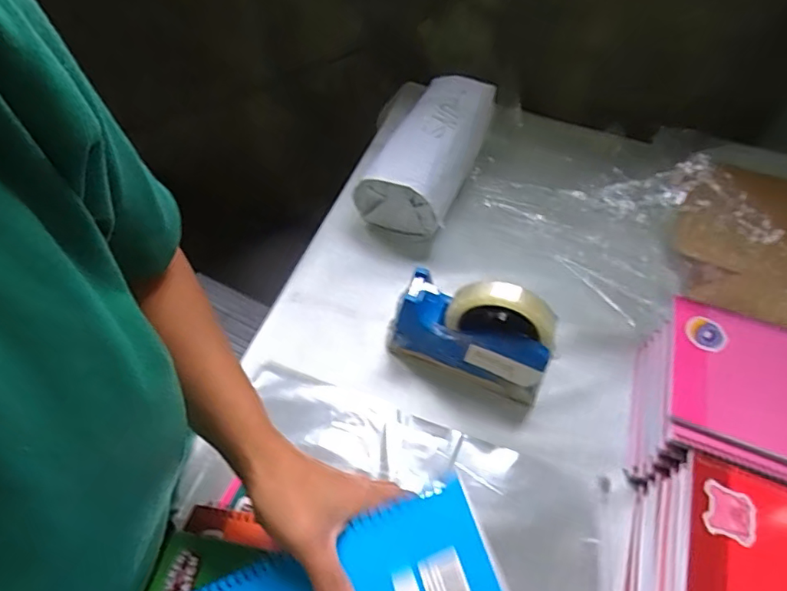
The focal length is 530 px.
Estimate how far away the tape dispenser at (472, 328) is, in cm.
51.8
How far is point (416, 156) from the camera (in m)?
0.656
